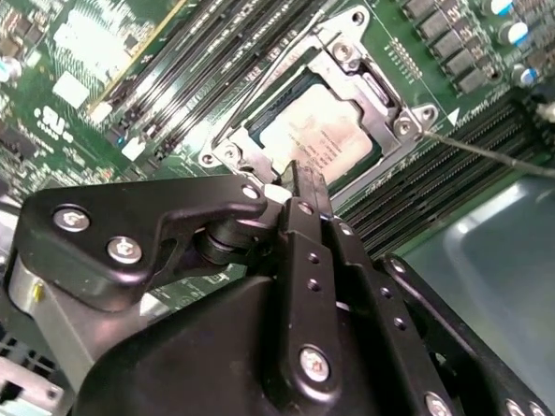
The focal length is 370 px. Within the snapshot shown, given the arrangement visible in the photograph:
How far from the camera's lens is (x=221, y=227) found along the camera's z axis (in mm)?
109

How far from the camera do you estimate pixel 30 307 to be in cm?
7.5

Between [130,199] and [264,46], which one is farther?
[264,46]

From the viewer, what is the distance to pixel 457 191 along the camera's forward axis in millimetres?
198

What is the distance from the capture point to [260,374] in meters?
0.07

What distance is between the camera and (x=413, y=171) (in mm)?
191

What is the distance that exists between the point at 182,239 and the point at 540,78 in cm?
17.5

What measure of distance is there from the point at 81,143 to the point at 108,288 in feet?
0.47

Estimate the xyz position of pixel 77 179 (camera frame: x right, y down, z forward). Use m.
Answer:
(-0.106, -0.015, 0.194)

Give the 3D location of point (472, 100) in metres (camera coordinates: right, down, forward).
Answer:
(0.092, -0.051, 0.175)

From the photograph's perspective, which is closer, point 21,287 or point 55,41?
point 21,287

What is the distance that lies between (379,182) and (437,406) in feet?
0.45

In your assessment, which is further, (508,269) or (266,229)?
(508,269)

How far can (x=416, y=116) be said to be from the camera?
17.8 cm

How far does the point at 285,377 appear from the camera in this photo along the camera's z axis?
6.1 cm

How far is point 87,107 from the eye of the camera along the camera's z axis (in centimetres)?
17.5

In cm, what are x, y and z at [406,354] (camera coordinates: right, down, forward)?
(2.7, 3.1, 7.8)

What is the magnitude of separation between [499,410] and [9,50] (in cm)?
21.9

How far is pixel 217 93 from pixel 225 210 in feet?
0.28

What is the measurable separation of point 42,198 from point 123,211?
0.051 feet

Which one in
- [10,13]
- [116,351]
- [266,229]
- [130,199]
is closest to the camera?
[116,351]

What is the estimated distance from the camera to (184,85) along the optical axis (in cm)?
16.8

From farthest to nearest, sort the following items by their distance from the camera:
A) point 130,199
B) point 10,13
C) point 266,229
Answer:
point 10,13 → point 266,229 → point 130,199
